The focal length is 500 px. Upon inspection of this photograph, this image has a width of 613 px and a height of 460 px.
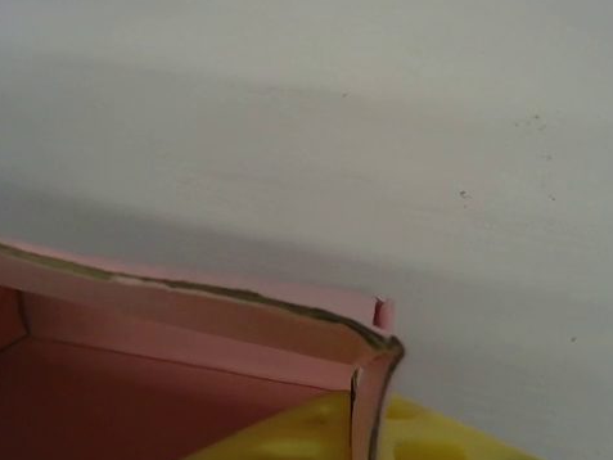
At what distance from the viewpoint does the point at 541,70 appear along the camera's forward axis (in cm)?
29.2

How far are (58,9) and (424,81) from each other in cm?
26.3

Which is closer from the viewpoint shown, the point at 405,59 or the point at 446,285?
the point at 446,285

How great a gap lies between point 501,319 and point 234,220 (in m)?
0.128

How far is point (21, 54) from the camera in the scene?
13.07 inches

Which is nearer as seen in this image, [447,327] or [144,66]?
[447,327]

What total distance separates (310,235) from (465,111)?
120 millimetres

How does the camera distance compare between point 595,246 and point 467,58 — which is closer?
point 595,246

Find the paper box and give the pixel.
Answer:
(124, 406)

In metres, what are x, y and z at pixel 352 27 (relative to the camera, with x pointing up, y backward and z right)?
(0.134, -0.328, 0.031)

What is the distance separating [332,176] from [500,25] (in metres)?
0.173

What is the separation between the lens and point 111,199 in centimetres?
25.4

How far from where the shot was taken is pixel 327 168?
257 mm

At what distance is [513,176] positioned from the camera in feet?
0.804

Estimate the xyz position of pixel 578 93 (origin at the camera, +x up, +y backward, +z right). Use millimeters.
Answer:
(79, -277, 158)

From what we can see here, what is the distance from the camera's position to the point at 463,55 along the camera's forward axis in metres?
0.304

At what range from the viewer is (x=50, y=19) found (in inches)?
13.94

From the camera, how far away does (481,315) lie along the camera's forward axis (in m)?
0.203
